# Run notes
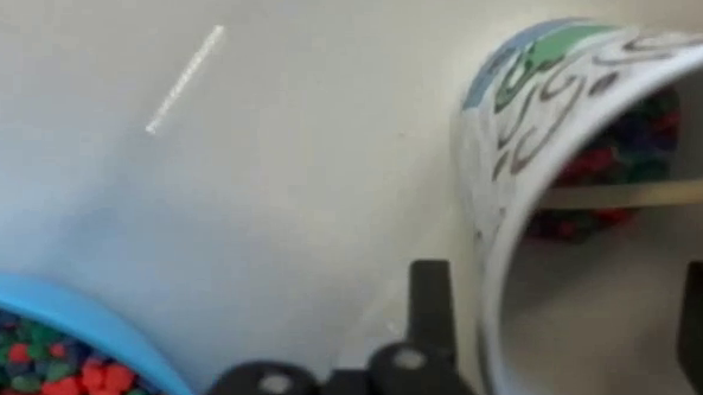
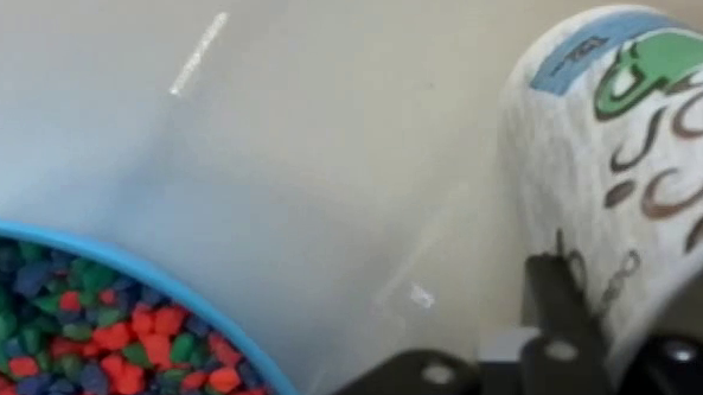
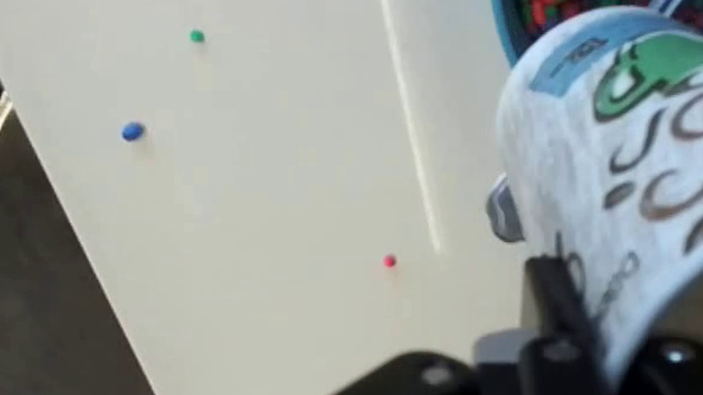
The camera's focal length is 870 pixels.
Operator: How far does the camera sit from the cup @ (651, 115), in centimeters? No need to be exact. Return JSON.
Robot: {"answer_cm": 15}
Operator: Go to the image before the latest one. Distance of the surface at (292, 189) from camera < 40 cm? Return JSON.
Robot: {"answer": true}
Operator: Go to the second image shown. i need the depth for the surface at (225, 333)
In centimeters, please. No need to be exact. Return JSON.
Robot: {"answer_cm": 20}
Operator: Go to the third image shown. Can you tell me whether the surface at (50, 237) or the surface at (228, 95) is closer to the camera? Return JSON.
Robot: {"answer": "surface at (228, 95)"}
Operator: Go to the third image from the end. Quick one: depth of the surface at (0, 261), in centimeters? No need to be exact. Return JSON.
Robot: {"answer_cm": 25}
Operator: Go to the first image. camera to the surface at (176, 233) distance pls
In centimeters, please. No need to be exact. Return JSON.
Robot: {"answer_cm": 25}
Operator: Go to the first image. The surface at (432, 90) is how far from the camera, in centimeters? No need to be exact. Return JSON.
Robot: {"answer_cm": 24}
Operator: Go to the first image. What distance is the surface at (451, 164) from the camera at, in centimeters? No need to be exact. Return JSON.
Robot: {"answer_cm": 24}
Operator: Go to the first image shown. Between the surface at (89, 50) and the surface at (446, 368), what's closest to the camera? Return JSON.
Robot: {"answer": "surface at (446, 368)"}
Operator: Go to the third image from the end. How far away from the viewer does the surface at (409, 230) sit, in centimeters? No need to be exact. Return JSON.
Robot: {"answer_cm": 25}
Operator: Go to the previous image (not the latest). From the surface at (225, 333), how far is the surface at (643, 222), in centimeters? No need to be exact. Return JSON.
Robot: {"answer_cm": 10}
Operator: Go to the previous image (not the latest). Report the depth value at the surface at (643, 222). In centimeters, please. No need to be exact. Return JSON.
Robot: {"answer_cm": 14}
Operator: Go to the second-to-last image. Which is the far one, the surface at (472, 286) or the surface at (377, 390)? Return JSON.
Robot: {"answer": "surface at (472, 286)"}
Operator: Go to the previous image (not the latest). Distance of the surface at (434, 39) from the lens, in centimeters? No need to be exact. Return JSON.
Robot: {"answer_cm": 24}
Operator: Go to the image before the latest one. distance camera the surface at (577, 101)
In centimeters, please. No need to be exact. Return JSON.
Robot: {"answer_cm": 17}
